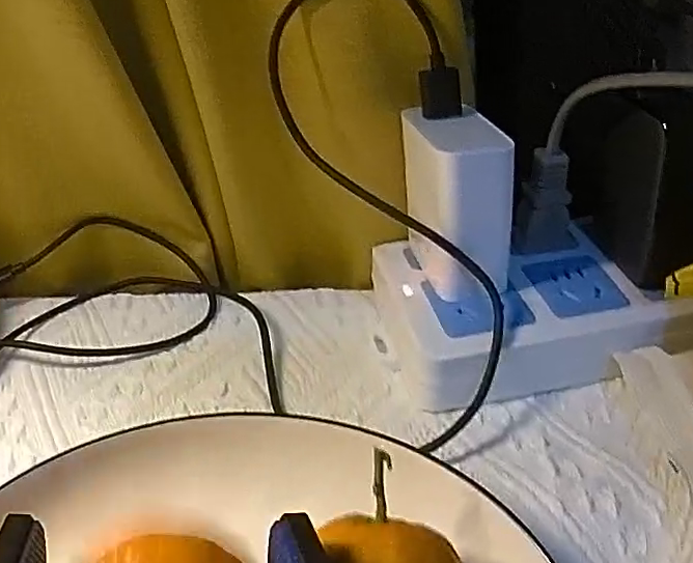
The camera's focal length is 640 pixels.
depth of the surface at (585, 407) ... 21.4 centimetres.
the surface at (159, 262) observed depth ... 28.8 centimetres.
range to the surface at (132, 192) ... 26.2 centimetres.
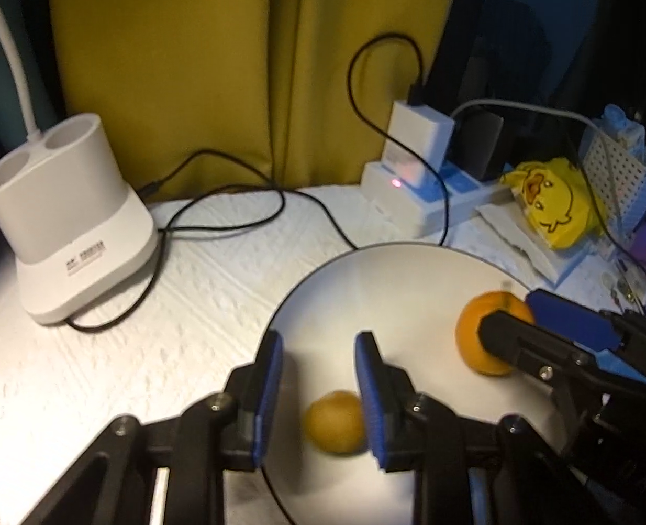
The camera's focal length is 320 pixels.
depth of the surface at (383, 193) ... 24.6 centimetres.
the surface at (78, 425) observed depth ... 10.2 centimetres.
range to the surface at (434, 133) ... 20.3 centimetres.
